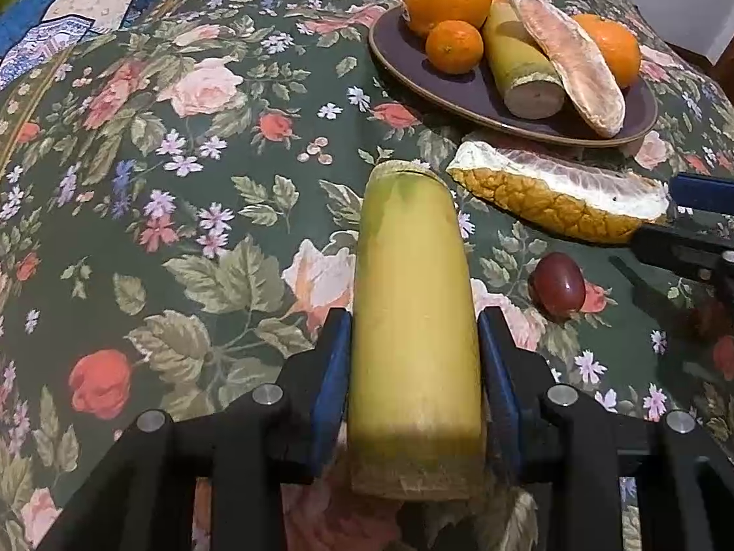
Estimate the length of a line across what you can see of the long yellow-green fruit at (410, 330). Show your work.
Physical size ≈ 3.2 cm
Edge pixels: (353, 330), (476, 330)
Size in the image = 476 - 353 = 123 px
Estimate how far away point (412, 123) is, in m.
0.19
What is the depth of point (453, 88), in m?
0.22
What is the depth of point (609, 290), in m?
0.16
